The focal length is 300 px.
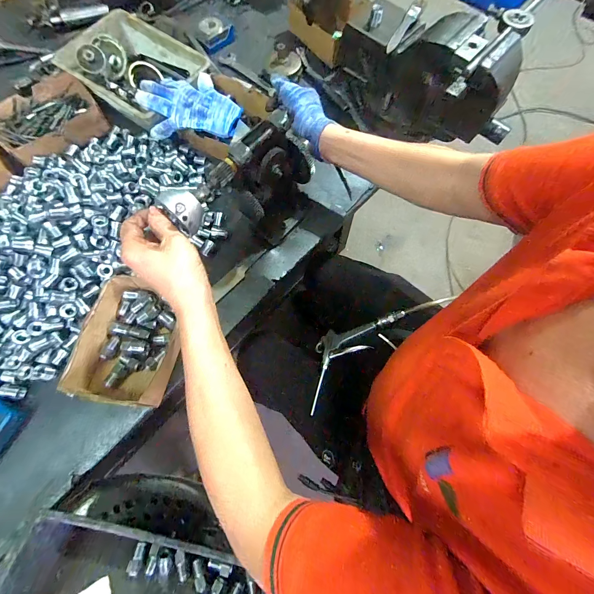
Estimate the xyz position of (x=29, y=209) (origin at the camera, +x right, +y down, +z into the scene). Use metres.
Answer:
(-0.393, -0.129, 0.442)

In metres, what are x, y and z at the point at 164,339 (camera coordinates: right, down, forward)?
(-0.189, 0.061, 0.431)

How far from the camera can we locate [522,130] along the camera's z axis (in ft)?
4.755

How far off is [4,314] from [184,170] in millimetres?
344

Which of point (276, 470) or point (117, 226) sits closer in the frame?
point (276, 470)

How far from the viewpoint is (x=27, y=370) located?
0.419m

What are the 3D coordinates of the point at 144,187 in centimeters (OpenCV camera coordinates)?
(-24.1, -17.3, 47.6)

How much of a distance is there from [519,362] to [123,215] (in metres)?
0.508

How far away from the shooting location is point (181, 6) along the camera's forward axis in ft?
2.299

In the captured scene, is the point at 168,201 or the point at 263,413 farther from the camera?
the point at 263,413

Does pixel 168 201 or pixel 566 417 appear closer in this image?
pixel 566 417

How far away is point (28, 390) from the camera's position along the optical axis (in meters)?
0.428

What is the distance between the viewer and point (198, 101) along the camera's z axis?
0.526 m

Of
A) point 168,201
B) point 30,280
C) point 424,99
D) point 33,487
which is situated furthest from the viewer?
point 424,99

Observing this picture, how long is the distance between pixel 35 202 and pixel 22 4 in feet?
1.995

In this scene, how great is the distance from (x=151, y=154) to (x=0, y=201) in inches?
9.55

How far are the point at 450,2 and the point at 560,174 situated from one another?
7.829 ft

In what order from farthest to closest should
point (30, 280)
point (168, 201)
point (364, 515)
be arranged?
point (30, 280) → point (168, 201) → point (364, 515)

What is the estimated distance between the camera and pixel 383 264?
1199 mm

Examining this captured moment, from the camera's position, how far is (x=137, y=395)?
0.412 meters

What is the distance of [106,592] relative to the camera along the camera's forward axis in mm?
381

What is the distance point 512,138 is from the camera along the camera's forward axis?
1.464m

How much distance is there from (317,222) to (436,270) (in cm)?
81.5
